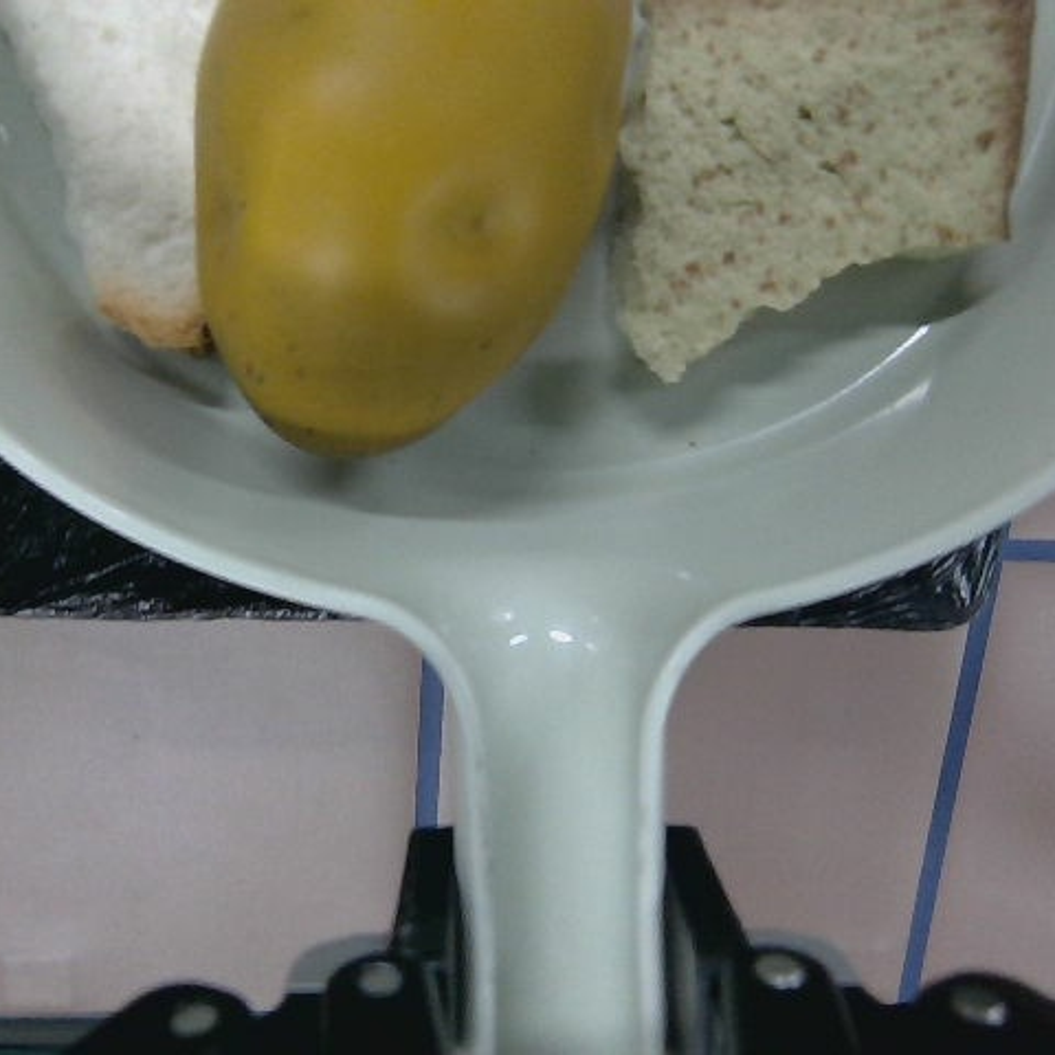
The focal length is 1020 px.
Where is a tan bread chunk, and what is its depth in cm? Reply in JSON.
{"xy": [809, 137], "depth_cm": 16.1}
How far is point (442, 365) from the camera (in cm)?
13.0
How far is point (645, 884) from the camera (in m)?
0.13
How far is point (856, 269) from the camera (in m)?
0.18
